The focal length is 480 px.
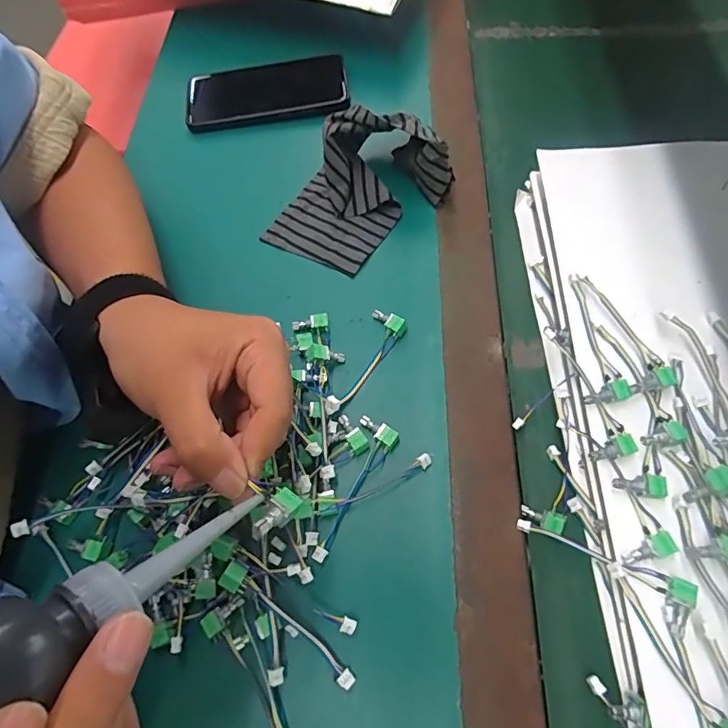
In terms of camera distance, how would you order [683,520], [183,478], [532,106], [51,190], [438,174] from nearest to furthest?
1. [183,478]
2. [683,520]
3. [51,190]
4. [438,174]
5. [532,106]

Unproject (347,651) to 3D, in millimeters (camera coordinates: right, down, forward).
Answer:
(-9, 165, 278)

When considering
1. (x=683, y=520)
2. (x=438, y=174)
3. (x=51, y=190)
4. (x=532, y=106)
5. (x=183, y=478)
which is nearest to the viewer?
(x=183, y=478)

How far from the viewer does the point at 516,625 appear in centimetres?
28.1

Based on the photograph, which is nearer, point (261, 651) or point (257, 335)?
point (257, 335)

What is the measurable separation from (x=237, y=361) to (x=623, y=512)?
0.783 feet

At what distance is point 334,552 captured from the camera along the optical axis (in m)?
0.30

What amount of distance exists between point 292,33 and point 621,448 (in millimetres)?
529

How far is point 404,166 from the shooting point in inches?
16.90

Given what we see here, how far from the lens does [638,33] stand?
0.56m

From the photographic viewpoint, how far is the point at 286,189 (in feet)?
1.78

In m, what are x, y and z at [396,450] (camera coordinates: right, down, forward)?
(0.022, 0.059, 0.332)

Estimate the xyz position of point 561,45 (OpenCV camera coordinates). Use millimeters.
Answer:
(228, -368, 550)

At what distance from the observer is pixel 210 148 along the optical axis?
1.748ft

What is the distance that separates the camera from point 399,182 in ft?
1.46

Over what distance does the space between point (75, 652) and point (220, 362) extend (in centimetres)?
13.2

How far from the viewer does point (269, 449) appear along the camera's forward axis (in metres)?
0.24

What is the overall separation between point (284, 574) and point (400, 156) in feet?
1.16

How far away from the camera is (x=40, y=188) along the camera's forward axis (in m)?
0.34

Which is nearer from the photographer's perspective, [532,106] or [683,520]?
[683,520]

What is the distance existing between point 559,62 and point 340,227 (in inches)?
13.89

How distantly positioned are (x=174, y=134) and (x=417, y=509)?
18.83 inches
